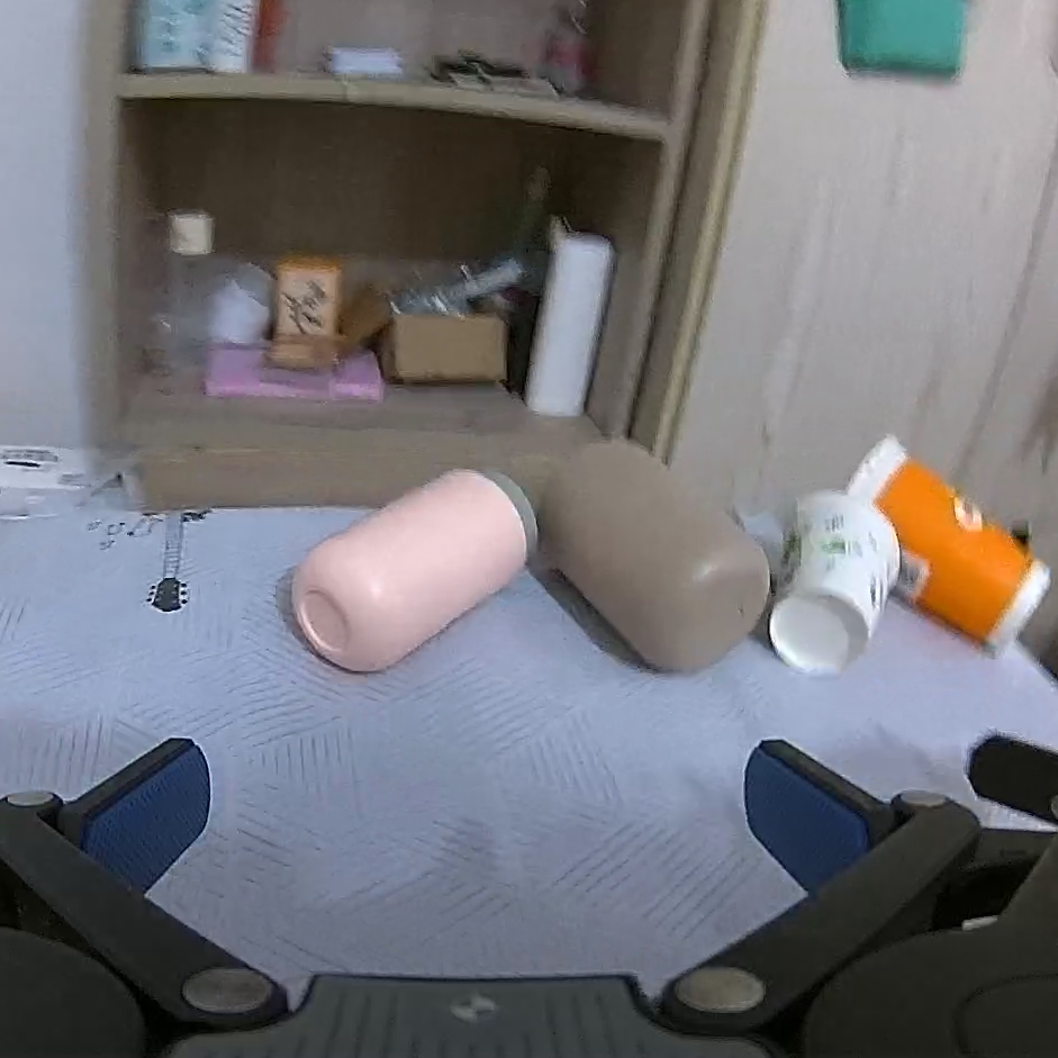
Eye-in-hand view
**To move the orange paper cup near x=966, y=570 to the centre of the picture, should it be slid left or right?
(A) right
(B) left**
(B) left

**If I stand where the camera is, which way do I move my hand to go from the orange paper cup near x=966, y=570 to the pink cup near x=448, y=544, left or right?
(A) right
(B) left**
(B) left

